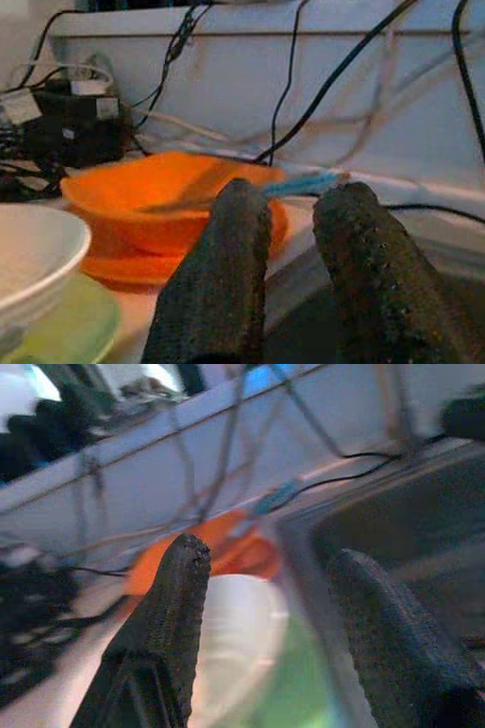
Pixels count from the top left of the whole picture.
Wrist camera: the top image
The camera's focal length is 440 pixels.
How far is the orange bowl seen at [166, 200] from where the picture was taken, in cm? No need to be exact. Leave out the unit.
44

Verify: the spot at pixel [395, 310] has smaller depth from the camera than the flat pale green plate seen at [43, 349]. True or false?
True

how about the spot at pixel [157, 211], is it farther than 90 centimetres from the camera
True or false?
False

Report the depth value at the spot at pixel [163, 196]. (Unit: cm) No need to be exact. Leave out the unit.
44

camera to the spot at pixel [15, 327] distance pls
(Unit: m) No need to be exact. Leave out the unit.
0.21

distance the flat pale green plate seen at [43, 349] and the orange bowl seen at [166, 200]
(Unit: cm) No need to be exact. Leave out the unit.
21

